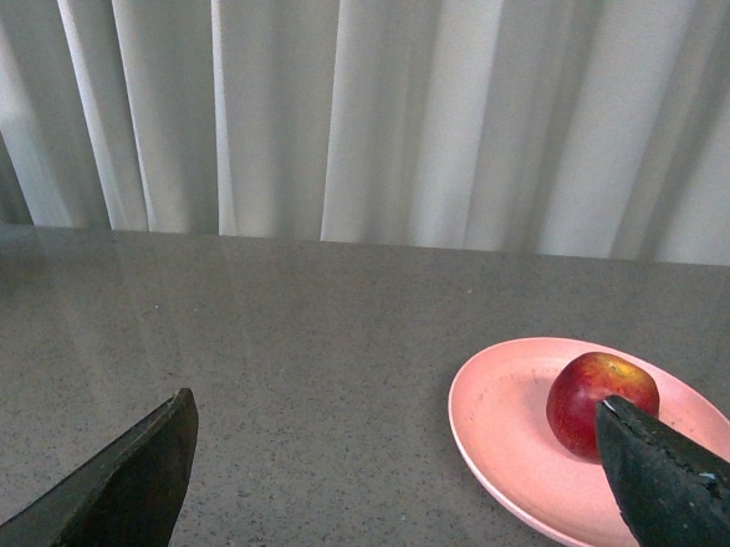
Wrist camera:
If the camera image were mistakenly flipped horizontally, would the apple at (x=597, y=376) appear to the left or right of the gripper? left
Which half of the picture (left or right) would you mask so that the part of the plate at (x=559, y=491) stays visible? left
Which way should the camera pan to push the apple at (x=597, y=376) out of the frame as quickly as possible: left or right? left
